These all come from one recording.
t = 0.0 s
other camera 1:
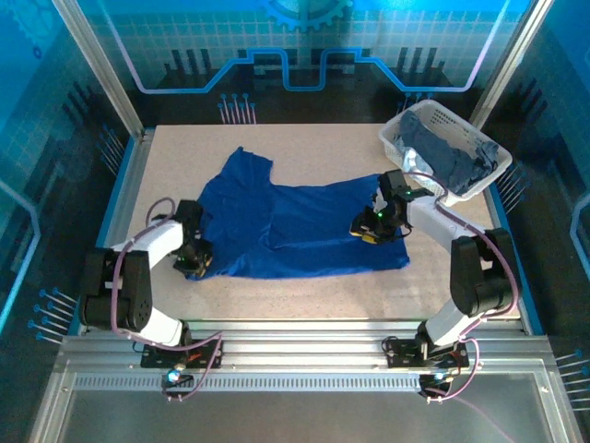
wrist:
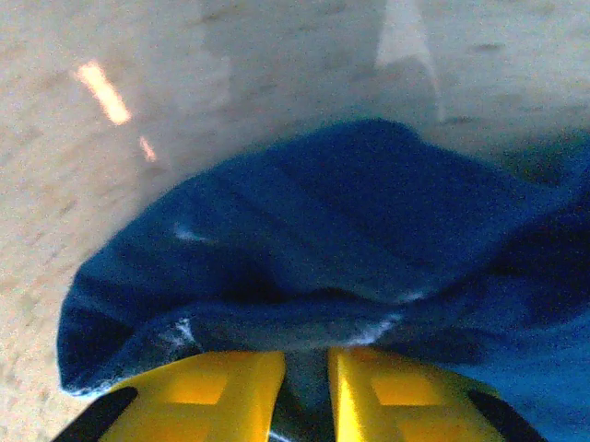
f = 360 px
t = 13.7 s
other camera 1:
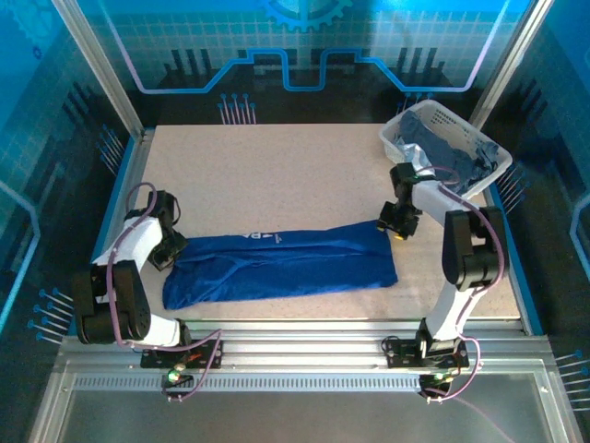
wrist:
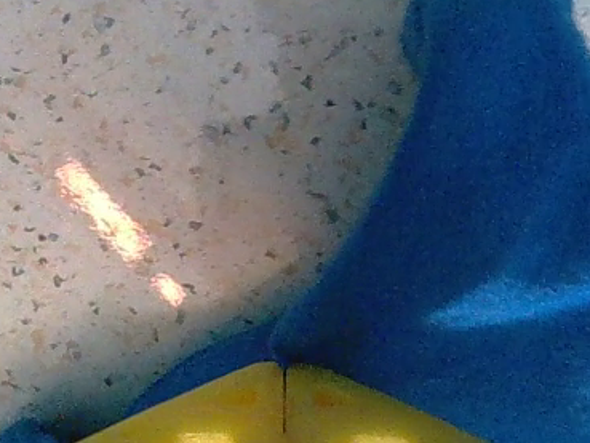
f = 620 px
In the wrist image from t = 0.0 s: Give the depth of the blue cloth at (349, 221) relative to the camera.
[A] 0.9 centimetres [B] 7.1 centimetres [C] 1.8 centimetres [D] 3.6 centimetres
[B]
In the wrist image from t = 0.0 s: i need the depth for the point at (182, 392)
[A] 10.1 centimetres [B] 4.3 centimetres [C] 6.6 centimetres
[C]
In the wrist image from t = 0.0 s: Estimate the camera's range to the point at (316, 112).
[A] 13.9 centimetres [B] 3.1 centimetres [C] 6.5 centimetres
[C]
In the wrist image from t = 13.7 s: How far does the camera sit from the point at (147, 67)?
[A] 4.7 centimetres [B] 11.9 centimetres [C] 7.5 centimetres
[B]
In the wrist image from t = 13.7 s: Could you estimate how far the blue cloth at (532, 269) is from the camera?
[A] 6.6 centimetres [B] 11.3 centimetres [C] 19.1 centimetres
[B]
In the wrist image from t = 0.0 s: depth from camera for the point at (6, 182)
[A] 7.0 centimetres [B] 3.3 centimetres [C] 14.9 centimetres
[A]
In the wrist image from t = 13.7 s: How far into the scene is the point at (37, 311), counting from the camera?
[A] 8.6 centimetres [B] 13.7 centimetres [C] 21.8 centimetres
[B]
